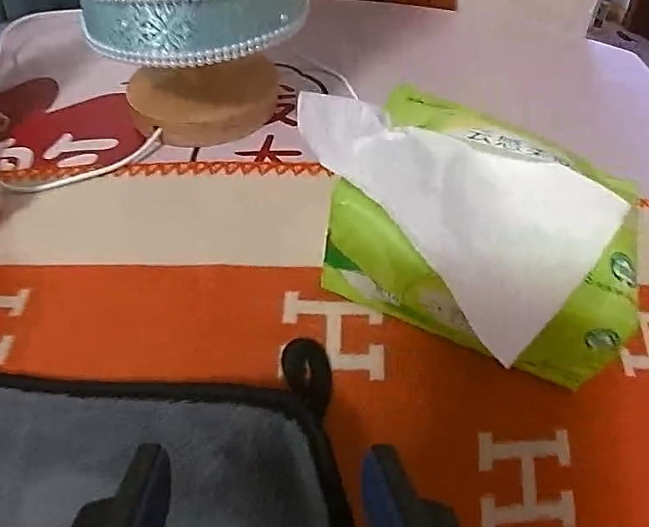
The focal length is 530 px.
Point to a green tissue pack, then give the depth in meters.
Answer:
(486, 245), 0.182 meters

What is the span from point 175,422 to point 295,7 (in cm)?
21.7

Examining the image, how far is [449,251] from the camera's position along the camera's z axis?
0.577ft

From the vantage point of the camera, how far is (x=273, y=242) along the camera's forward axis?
26.3 centimetres

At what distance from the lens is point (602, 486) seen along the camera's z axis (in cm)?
19.5

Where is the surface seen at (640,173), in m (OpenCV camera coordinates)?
(0.237, -0.073, 0.338)

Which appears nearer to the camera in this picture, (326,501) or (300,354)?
(326,501)

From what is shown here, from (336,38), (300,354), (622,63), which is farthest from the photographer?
(622,63)

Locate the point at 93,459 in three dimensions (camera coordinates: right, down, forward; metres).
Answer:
(-0.086, 0.073, 0.174)

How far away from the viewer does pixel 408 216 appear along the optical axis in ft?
0.586

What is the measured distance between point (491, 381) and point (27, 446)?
0.661 ft

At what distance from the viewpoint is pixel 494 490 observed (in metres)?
0.193

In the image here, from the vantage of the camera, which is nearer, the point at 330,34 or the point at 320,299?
the point at 320,299

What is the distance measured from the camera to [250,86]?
0.317m

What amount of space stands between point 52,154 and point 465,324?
0.267 metres

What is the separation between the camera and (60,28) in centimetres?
41.6

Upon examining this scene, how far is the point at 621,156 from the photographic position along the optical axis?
1.134 ft

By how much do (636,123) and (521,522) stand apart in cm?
35.5
